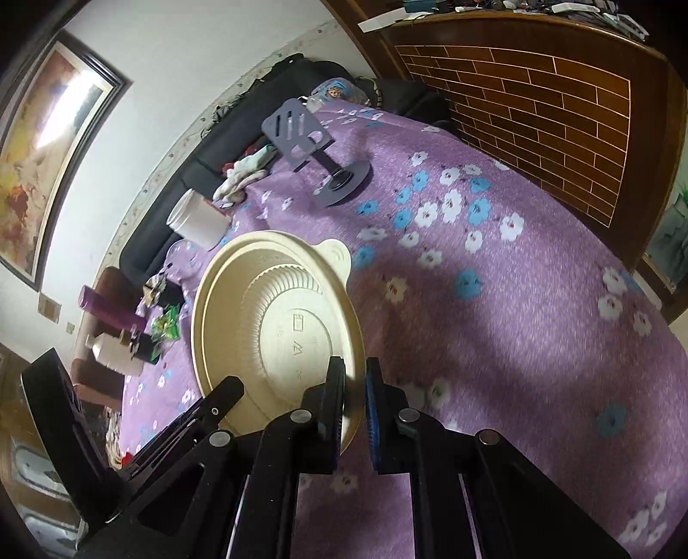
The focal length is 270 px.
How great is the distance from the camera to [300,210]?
314mm

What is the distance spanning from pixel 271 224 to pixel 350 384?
1.008ft

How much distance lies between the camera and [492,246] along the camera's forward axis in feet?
0.542

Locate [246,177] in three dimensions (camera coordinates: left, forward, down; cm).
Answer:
(20.9, 46.6, -23.6)

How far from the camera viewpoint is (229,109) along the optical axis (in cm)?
109.0

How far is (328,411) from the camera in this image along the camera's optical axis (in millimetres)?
84

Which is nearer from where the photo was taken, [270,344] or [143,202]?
[270,344]

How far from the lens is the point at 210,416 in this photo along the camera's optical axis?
0.129 meters

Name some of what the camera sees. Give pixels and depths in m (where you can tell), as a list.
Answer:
- brick-patterned wooden counter (538, 99)
- small tab handle (333, 254): 0.124 m

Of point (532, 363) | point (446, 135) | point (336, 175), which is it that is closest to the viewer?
point (532, 363)

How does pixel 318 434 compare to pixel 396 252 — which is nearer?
pixel 318 434

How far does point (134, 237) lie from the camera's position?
124.1 cm

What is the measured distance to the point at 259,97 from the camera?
1032mm

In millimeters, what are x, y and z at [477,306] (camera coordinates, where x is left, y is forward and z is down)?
(-86, 166, 7)

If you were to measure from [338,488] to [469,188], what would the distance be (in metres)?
0.247

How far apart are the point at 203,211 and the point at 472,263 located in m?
0.439

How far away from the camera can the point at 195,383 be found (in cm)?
30.2

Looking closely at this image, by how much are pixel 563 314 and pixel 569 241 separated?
0.053 meters
